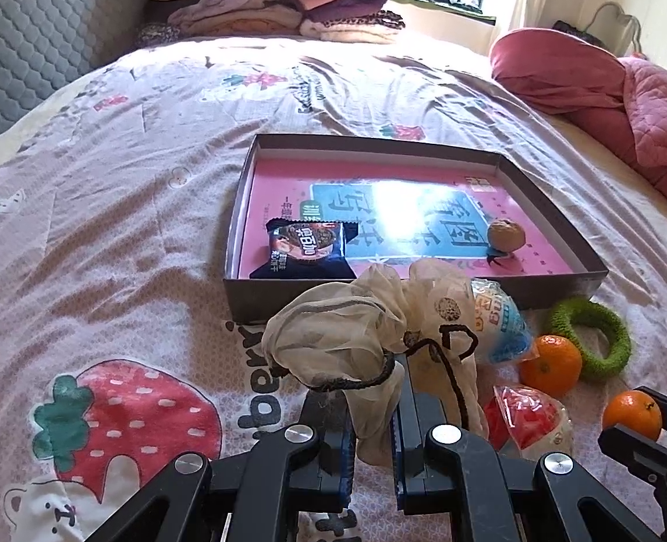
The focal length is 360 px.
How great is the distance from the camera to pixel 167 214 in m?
0.29

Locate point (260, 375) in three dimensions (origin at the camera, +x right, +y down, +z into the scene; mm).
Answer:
(-42, 58, 192)

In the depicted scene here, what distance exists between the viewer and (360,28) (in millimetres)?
1034

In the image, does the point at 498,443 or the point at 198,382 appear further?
the point at 198,382

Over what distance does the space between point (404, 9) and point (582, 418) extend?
9.809ft

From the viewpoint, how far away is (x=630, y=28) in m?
1.68

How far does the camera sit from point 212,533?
0.201 ft

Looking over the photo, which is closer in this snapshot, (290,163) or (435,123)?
(290,163)

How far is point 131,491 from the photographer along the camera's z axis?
13.2 centimetres

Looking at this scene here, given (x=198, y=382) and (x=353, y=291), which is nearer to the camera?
(x=353, y=291)

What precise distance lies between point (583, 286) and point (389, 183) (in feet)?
0.70

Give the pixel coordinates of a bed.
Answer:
(108, 198)

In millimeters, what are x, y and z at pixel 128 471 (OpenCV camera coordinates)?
(-106, 98, 138)

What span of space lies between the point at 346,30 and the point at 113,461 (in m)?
1.27

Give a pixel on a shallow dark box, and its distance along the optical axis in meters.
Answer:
(549, 215), 0.320 meters

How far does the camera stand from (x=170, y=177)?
1.060 ft

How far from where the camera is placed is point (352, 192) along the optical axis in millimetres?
339

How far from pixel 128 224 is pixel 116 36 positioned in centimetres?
103.1

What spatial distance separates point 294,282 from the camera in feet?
0.67
